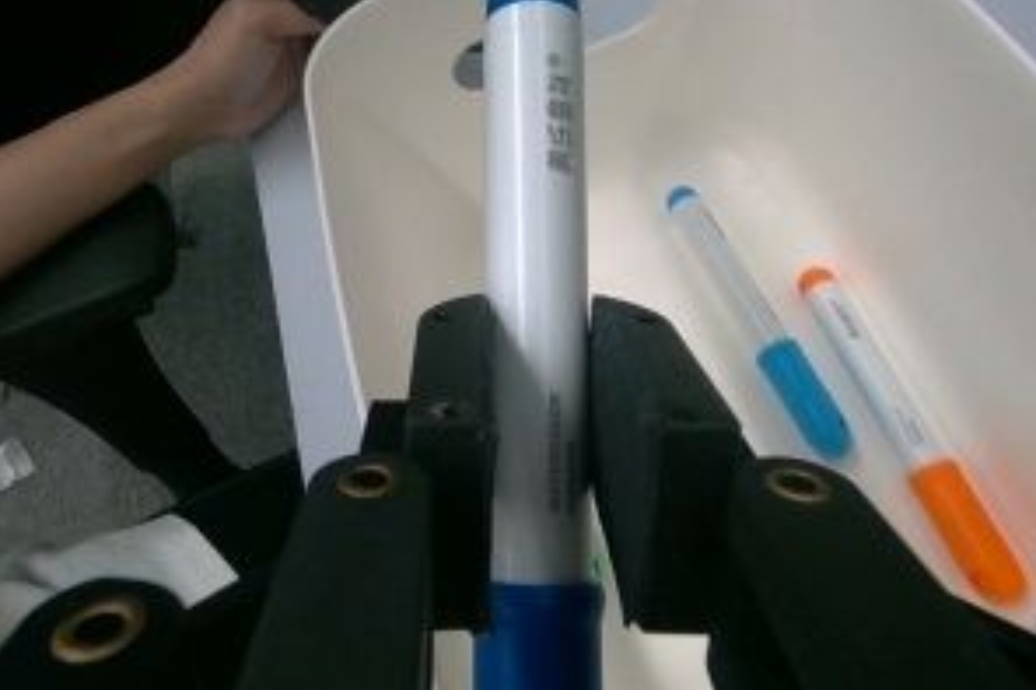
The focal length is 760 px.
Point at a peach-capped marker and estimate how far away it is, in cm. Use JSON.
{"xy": [932, 471], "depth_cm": 25.8}
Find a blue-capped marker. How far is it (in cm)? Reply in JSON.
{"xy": [785, 362], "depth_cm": 28.8}
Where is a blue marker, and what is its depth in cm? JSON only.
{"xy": [537, 656], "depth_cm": 9.0}
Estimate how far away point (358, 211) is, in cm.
25.5
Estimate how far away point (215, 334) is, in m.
1.295
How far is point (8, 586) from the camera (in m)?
0.430
